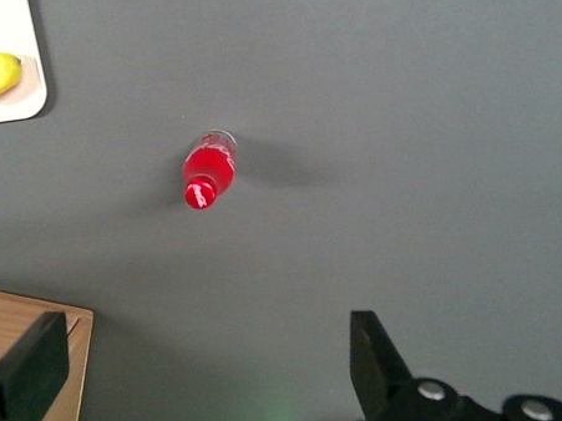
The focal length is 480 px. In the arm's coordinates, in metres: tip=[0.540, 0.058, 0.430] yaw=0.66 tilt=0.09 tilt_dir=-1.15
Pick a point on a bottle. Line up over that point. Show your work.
Bottle: pixel (207, 171)
Spot straight below the gripper: (234, 120)
Error right in the picture ≈ -0.023 m
Error up in the picture ≈ -0.024 m
Picture right, in the arm's axes = (cos(yaw), sin(yaw)) = (cos(0.66), sin(0.66)) = (0.790, 0.613)
Picture up, in the arm's axes = (-sin(yaw), cos(yaw)) = (-0.613, 0.790)
Move = error right * picture right + error up * picture up = -0.023 * (0.790, 0.613) + (-0.024) * (-0.613, 0.790) = (-0.003, -0.033) m
Goal = tip + move = (0.540, 0.058) + (-0.003, -0.033) = (0.537, 0.025) m
Length of the move = sqrt((-0.003)^2 + (-0.033)^2) = 0.033 m
Already lined up (within 0.02 m)? 0.033 >= 0.02, so no
